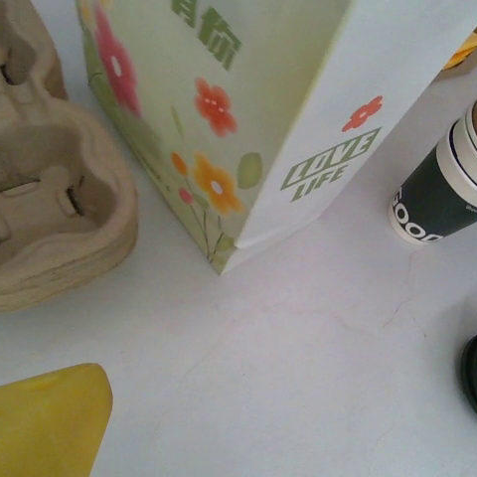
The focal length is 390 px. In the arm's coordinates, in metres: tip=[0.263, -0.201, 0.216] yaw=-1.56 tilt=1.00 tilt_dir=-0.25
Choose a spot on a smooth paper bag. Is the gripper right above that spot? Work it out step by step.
Smooth paper bag: pixel (276, 118)
Where the gripper would land: (192, 427)
Offset right in the image ≈ -0.003 m
Offset up in the image ≈ 0.105 m
Image right, in the arm's axes = (cos(yaw), sin(yaw)) = (cos(-1.56), sin(-1.56)) = (0.011, -1.000)
Image up, in the arm's axes = (-sin(yaw), cos(yaw)) = (1.000, 0.011)
Move = offset right × image right + offset up × image up = -0.003 × (0.011, -1.000) + 0.105 × (1.000, 0.011) = (0.105, 0.004) m
Goal = tip + move = (0.263, -0.201) + (0.105, 0.004) = (0.368, -0.197) m
Length of the move = √(0.105² + 0.004²) = 0.105 m
Lined up (within 0.02 m)? 0.105 ≥ 0.02, so no
